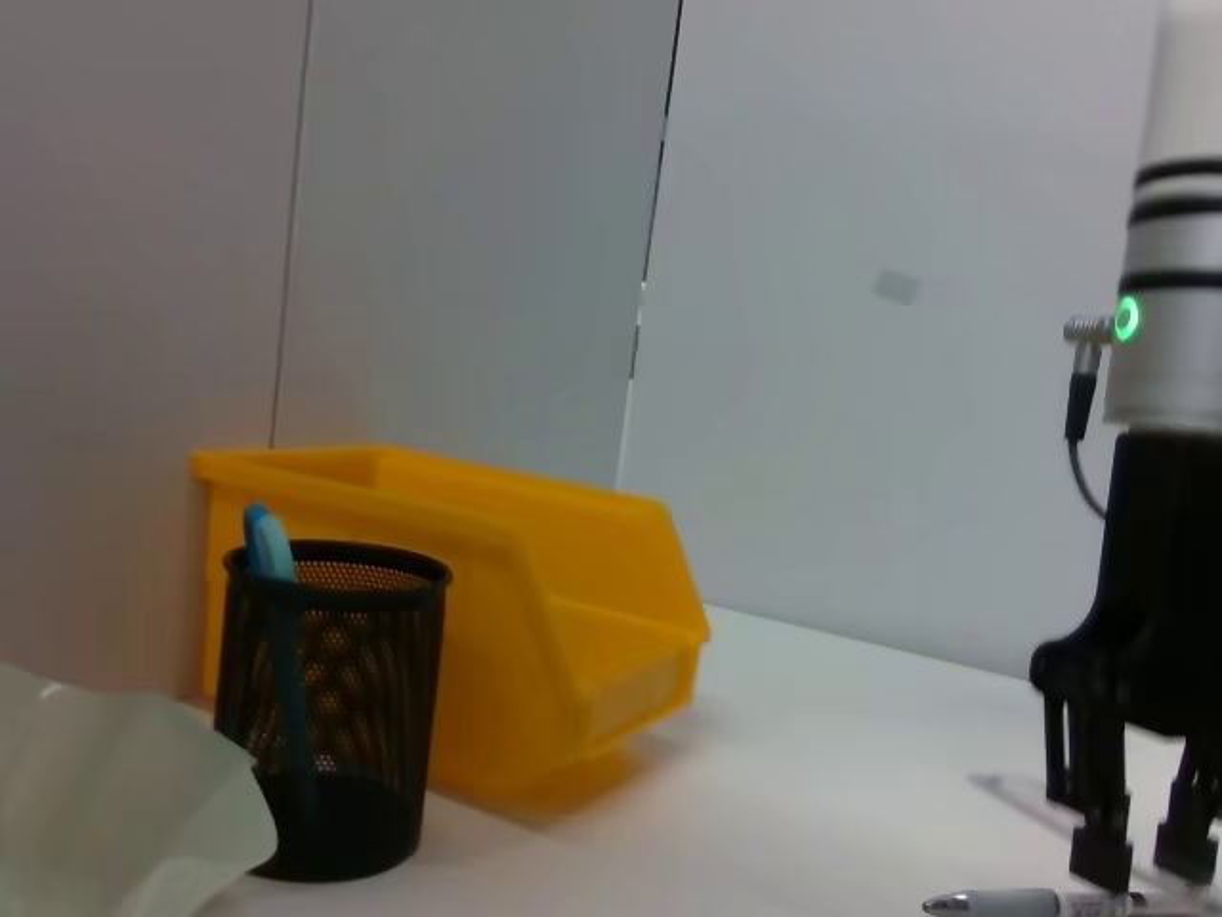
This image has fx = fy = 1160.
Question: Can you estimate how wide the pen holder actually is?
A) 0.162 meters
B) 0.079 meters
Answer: B

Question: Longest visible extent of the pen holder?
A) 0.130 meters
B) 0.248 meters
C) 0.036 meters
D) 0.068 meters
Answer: A

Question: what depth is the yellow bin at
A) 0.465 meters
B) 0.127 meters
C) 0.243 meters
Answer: A

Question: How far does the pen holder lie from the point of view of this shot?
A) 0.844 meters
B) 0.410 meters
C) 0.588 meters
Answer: B

